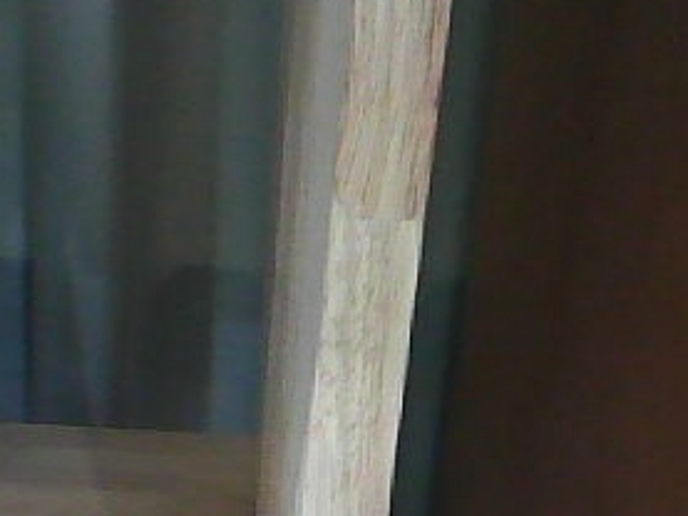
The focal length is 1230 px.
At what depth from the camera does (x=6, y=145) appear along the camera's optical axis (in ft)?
2.055

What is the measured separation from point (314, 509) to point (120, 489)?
320 mm

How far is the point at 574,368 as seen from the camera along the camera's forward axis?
1.693ft

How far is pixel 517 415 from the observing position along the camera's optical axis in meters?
0.591

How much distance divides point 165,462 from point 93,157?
0.555ft

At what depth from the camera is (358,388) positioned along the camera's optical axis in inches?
9.60

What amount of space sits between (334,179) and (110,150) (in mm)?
433

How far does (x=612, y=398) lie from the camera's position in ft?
1.549

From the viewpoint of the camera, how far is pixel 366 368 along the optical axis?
242mm

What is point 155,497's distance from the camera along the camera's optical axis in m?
0.550

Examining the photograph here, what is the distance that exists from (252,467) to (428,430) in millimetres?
149

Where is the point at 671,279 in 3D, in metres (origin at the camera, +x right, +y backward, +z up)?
(0.111, -0.427, -0.008)

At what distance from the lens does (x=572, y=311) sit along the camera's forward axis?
0.527 meters

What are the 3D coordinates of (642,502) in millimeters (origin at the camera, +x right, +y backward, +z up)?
(105, -437, -87)

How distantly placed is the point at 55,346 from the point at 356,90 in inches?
18.69

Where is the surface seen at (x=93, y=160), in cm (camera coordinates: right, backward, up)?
(-13.3, -64.4, 5.2)

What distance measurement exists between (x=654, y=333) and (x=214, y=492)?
23.0 centimetres

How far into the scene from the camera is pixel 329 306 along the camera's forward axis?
0.784 feet
